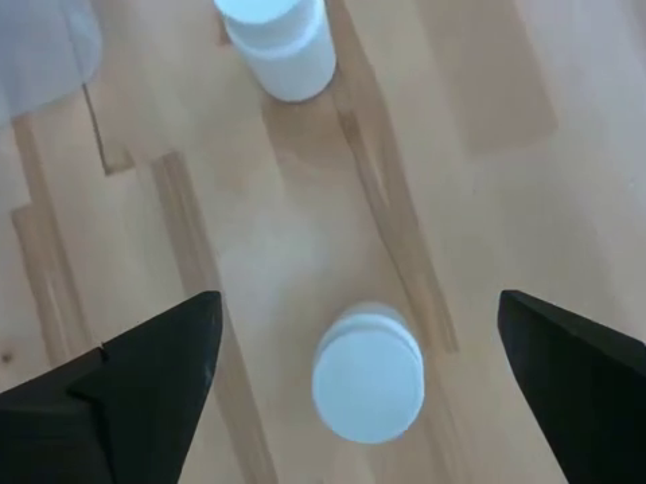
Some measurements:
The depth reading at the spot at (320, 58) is 7 inches.
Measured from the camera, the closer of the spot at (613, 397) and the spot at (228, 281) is the spot at (613, 397).
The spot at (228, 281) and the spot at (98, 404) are 6 inches apart.
